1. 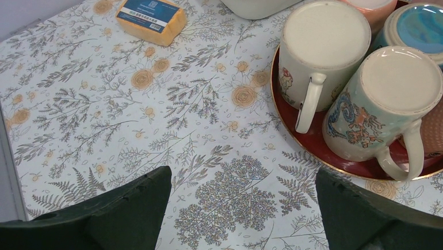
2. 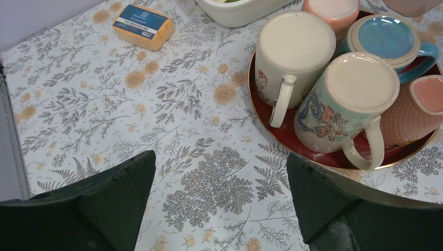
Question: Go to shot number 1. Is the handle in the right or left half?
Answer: right

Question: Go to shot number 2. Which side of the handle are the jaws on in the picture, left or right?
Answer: left

